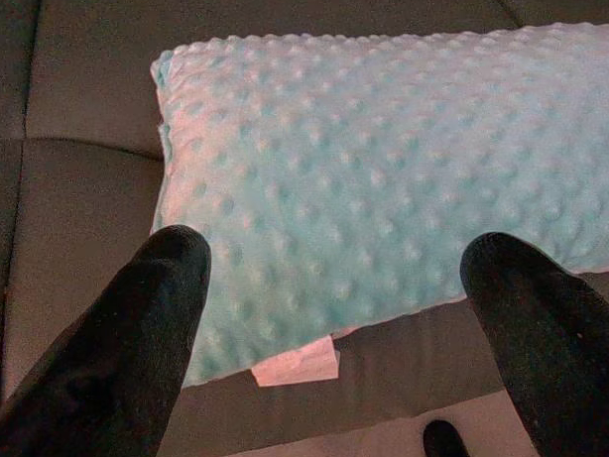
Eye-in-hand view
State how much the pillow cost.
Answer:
Can't tell from the photo.
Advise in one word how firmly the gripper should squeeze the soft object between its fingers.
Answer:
Gently
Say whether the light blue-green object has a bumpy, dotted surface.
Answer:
Yes, it has raised dots.
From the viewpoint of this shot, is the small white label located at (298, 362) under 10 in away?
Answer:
yes
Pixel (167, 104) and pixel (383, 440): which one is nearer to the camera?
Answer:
The closer one is pixel (167, 104).
